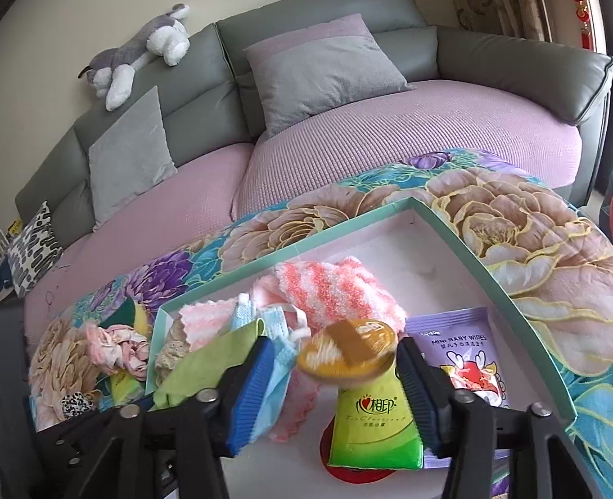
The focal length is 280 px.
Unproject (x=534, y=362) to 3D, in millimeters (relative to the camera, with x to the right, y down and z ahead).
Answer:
(137, 66, 114)

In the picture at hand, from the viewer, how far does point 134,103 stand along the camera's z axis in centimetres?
78.7

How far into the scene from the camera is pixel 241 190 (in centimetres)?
55.3

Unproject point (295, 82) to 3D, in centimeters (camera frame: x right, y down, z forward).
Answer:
(-3.8, -44.6, 64.6)

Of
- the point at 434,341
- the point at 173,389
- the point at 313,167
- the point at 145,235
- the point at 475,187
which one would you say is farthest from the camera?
the point at 145,235

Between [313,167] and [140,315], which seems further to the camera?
[313,167]

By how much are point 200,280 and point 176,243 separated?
0.575 ft

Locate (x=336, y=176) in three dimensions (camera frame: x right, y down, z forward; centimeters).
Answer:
(4.6, -11.4, 42.3)

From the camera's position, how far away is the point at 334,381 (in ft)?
0.336

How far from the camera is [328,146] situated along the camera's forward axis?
1.605 ft

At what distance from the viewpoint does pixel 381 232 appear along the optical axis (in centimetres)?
25.8

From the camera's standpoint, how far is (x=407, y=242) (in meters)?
0.240

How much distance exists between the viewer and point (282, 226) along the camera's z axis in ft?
1.127

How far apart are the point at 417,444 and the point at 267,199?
42.3 cm

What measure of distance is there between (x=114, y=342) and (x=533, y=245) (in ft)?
1.326

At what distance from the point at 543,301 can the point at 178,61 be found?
3.810ft

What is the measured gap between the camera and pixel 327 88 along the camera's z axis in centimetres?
63.5

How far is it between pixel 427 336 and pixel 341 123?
20.08 inches

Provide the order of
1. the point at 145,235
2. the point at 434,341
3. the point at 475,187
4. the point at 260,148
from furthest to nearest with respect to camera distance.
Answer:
1. the point at 260,148
2. the point at 145,235
3. the point at 475,187
4. the point at 434,341

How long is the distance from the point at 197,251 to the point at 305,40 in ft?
2.257

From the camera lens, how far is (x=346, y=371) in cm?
10.1

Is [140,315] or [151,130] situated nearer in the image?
[140,315]

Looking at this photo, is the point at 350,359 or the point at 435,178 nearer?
the point at 350,359
